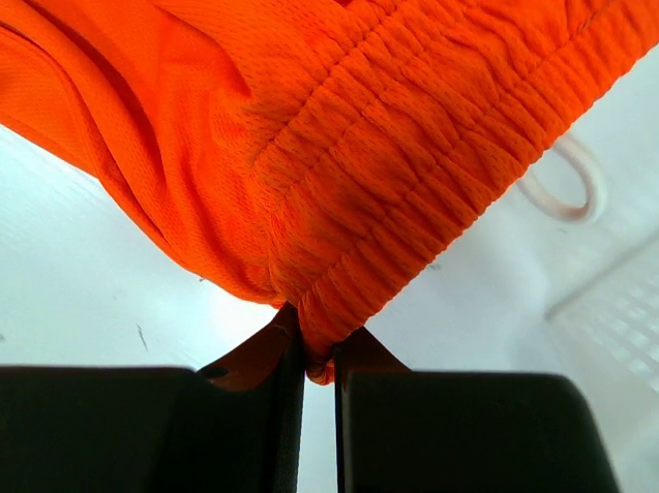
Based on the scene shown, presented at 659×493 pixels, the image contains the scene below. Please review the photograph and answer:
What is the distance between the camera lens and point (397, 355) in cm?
25.6

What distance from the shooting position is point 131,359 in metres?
0.237

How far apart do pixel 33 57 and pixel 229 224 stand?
101mm

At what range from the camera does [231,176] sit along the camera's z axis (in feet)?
0.518

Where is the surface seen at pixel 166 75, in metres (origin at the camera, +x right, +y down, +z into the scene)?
(-0.065, -0.068, 0.162)

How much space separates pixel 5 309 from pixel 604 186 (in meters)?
0.329

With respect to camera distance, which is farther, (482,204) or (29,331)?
(29,331)

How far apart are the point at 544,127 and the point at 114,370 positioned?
101mm

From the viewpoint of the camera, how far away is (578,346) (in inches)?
9.35

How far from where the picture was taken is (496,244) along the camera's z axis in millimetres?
228

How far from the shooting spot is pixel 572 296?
248mm

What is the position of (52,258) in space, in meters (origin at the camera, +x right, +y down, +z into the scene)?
(-0.140, 0.006, 0.206)

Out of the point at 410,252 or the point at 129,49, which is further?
the point at 129,49

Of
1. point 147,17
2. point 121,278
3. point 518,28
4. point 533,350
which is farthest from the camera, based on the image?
point 533,350

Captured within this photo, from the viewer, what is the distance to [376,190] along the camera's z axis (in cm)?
10.4

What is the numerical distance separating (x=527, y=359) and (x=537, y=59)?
228 millimetres

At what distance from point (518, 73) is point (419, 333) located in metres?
0.182

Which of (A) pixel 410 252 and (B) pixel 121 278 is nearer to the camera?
(A) pixel 410 252

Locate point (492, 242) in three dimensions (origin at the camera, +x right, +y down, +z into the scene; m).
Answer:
(0.093, -0.002, 0.227)

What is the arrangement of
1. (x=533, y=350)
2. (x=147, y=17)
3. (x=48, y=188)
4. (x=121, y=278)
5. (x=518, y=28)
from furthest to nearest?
(x=533, y=350), (x=121, y=278), (x=48, y=188), (x=147, y=17), (x=518, y=28)

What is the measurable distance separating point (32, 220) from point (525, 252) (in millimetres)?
260

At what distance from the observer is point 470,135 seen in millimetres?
99

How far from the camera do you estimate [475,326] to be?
25.2 cm
